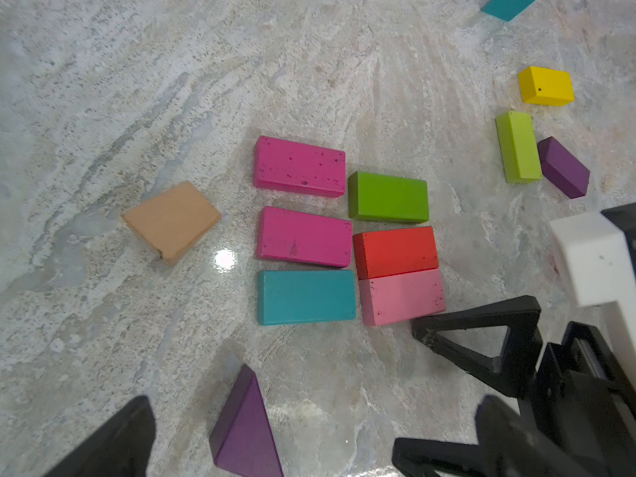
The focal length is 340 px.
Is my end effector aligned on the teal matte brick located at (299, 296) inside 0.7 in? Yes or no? No
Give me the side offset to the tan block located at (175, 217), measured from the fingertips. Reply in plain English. Something like 2.9 in to the left.
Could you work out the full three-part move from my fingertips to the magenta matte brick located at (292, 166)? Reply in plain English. The move is 0.6 in to the left, 0.7 in up and 5.7 in forward.
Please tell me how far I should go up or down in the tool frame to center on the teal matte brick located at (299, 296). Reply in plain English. The gripper's vertical error to the teal matte brick located at (299, 296), expressed in its own frame, is 1.7 in down.
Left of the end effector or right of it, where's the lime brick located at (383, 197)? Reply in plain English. Right, as far as I can tell.
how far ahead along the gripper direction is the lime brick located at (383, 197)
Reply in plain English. That'd be 6.2 in.
